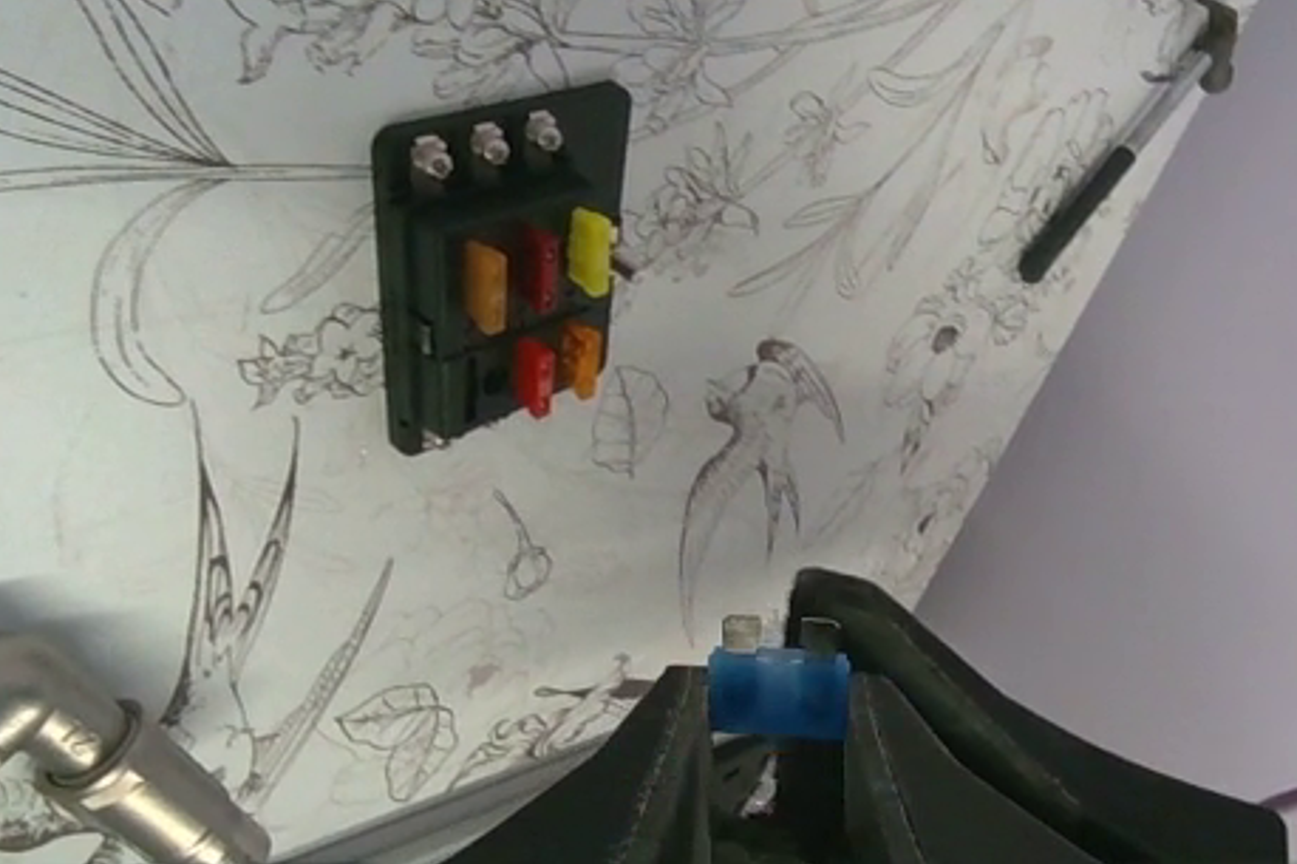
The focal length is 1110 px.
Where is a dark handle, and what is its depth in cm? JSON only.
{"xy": [1125, 160], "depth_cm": 53.8}
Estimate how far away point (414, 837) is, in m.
0.397
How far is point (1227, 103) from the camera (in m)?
0.609
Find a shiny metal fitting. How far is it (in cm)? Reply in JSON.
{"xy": [38, 737], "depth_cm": 22.3}
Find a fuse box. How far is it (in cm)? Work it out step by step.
Position in the image: (505, 267)
Endpoints: (499, 103), (518, 411)
Span in pixels = √((518 − 499)² + (411 − 103)²) = 309 px
True span ≈ 7.2 cm
Depth = focal length × true span ÷ span in pixels = 1110 × 7.2 ÷ 309 = 25.9 cm
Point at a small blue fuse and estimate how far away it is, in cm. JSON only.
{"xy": [777, 698], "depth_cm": 14.9}
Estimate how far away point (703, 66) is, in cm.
29.3
